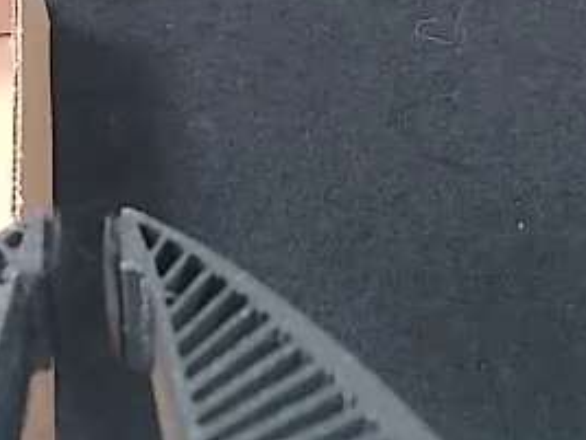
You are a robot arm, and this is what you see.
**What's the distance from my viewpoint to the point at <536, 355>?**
230mm

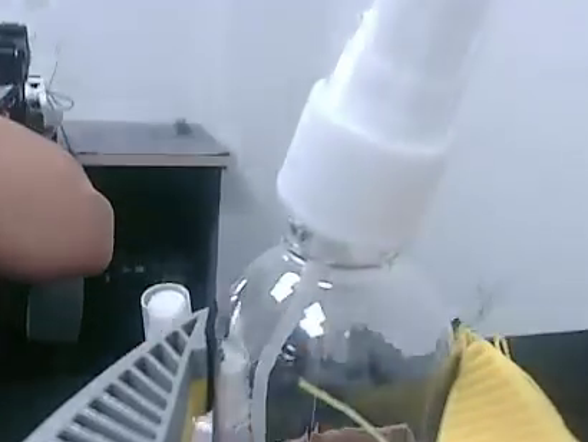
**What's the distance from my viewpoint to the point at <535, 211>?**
937mm

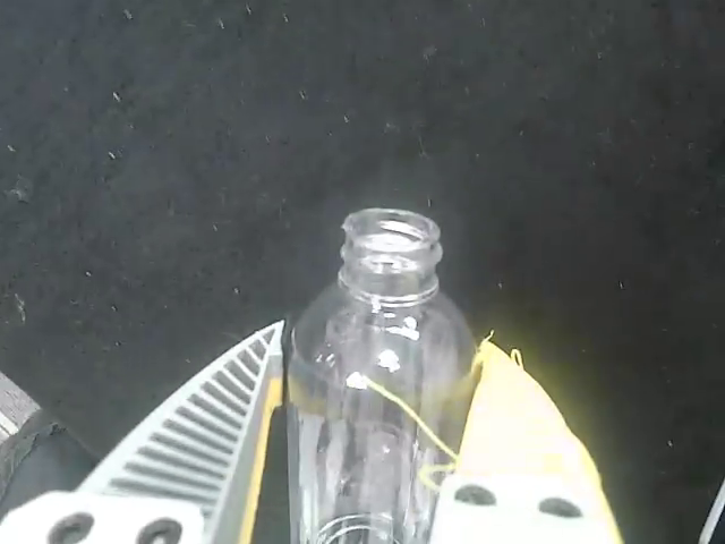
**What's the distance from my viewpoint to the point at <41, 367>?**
226mm

